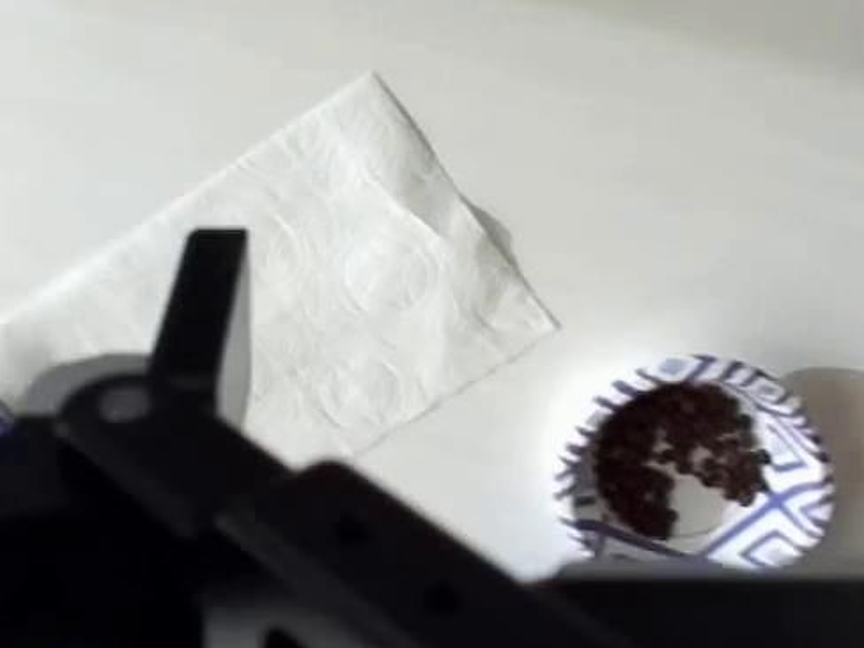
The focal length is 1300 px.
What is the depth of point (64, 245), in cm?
72.0
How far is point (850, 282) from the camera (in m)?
0.707
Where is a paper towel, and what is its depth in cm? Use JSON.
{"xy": [399, 310], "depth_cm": 71.8}
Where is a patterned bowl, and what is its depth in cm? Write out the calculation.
Pixel: (737, 535)
Edges: (566, 449), (829, 470)
Size in pixels = √((829 - 566)² + (470 - 449)²) = 264 px
True size ≈ 14.3 cm
Depth = focal length × true size / size in pixels = 1300 × 14.3 / 264 = 70.4 cm
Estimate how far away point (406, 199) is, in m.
0.701
